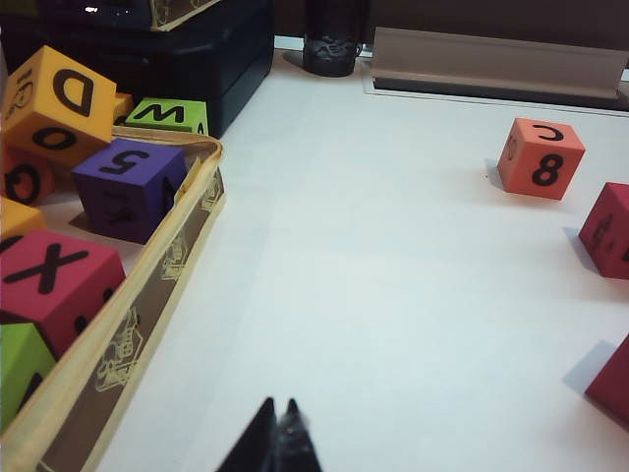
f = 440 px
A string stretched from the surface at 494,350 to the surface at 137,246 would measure 9 inches.
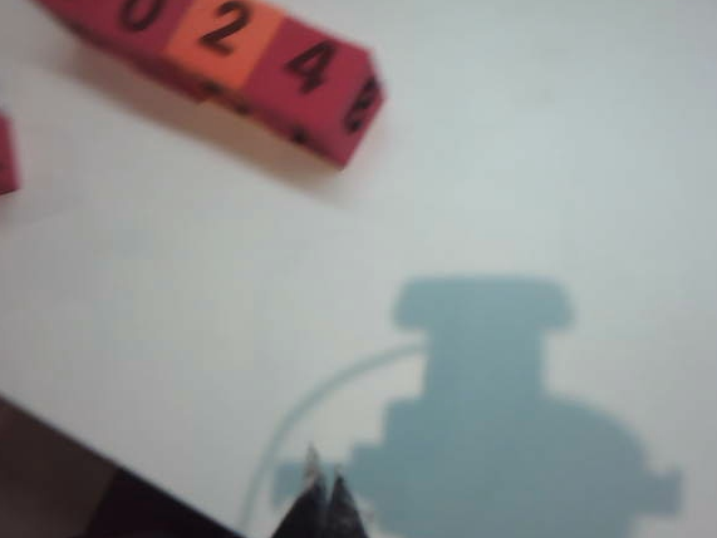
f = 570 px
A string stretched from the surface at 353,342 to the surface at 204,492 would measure 4 inches.
